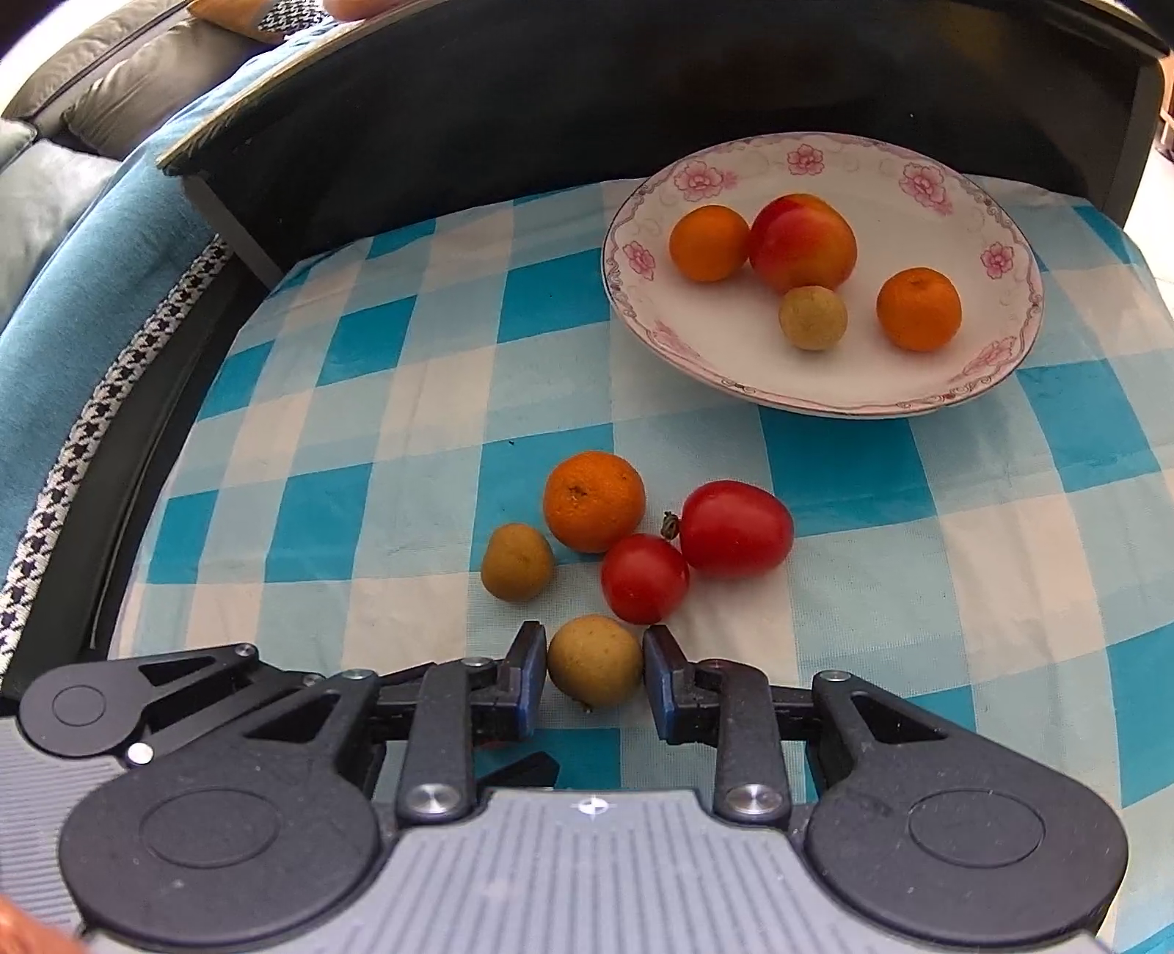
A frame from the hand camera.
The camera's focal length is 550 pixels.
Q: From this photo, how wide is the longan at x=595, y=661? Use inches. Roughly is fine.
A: about 1 in
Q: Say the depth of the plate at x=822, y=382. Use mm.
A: about 180 mm
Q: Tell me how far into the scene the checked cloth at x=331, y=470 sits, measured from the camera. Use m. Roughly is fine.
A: about 0.24 m
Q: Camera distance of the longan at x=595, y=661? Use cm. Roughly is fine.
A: about 13 cm
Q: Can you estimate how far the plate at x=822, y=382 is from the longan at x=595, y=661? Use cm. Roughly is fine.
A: about 13 cm
